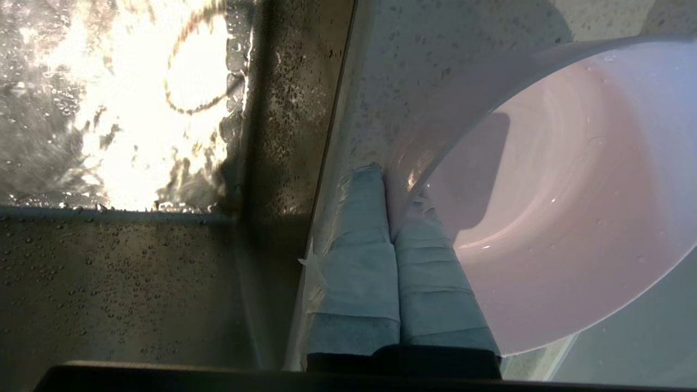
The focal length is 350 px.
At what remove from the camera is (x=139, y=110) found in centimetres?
33.3

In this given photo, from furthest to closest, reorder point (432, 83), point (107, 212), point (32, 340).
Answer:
point (107, 212) > point (32, 340) > point (432, 83)

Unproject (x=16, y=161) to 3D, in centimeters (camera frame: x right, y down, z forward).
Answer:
(-30.8, -3.3, 32.0)

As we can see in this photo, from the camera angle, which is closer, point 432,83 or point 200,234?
point 432,83

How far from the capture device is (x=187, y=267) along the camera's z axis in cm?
33.3

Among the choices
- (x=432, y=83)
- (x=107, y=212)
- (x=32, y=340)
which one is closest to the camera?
(x=432, y=83)

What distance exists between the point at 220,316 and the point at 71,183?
8.05 inches

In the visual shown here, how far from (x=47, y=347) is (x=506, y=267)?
0.32 m

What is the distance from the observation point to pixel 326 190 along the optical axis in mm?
175

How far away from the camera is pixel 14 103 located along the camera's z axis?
30.5 cm

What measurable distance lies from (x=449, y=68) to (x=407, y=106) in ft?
0.09

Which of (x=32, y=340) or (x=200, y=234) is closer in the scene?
(x=32, y=340)

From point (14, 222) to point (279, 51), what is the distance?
0.30 metres

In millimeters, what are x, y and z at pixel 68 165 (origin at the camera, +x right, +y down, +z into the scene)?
(-272, -31, 334)

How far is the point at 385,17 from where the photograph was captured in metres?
0.15

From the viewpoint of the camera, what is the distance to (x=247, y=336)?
0.28 meters

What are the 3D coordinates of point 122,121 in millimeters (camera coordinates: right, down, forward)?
(-219, -73, 333)

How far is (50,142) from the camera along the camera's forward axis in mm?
323

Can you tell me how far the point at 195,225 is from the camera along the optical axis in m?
0.38

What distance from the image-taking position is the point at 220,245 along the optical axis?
1.194 ft

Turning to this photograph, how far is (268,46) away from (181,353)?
0.883 ft

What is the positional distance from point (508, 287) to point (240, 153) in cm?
29.0

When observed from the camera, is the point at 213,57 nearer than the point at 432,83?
No
